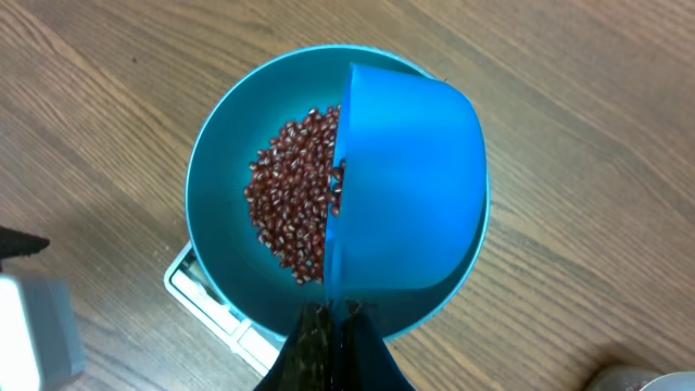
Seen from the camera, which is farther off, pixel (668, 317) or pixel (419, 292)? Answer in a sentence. Of pixel (668, 317) and pixel (419, 292), the one with the larger depth is pixel (668, 317).
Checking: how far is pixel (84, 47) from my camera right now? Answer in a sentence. The distance between the camera and pixel (84, 47) comes out to 31.0 cm.
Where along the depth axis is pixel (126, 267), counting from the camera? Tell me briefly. The range from the camera to pixel (126, 267) is 29.6 cm.
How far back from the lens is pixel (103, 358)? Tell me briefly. The range from the camera to pixel (103, 358) is 29.1 cm.
